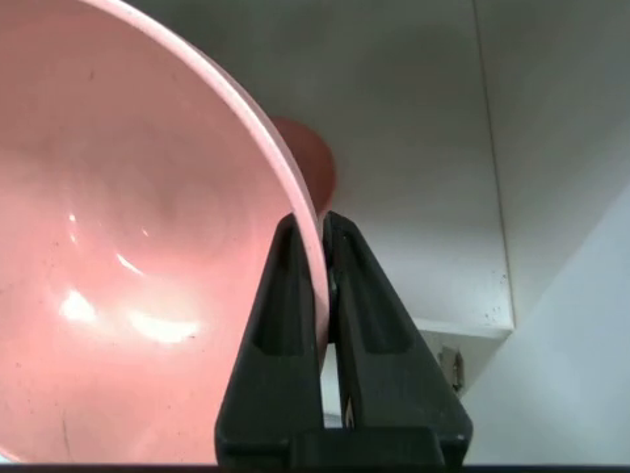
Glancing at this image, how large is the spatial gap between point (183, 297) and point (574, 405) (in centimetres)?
18.8

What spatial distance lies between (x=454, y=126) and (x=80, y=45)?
0.336 meters

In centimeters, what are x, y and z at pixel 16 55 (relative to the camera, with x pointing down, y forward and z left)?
(-5.3, 11.8, 8.7)

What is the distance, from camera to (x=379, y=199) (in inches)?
14.04

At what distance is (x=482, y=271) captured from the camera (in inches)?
12.28

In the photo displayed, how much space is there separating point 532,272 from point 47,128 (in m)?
0.259

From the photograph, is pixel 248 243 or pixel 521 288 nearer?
pixel 248 243

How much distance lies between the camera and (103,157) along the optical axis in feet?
0.486

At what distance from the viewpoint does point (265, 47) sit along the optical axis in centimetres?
49.0

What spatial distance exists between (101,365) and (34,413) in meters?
0.026

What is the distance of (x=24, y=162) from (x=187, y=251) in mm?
65

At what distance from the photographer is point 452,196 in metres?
0.350

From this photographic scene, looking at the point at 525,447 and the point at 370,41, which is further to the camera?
the point at 370,41

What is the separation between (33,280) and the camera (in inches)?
6.09

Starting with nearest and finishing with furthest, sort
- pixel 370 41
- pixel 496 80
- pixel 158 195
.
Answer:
pixel 158 195 → pixel 496 80 → pixel 370 41

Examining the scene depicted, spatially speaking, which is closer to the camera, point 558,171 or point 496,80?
point 558,171

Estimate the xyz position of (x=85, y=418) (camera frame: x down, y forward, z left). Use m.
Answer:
(0.065, 0.148, 0.082)

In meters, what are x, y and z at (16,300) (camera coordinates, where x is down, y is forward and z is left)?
(0.024, 0.151, 0.111)

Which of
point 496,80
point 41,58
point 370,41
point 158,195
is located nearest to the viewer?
point 41,58

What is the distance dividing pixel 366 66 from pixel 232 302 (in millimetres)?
367

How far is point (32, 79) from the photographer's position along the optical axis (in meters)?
0.126

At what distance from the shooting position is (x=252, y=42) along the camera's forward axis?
498 mm

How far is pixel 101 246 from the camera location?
16.3 centimetres
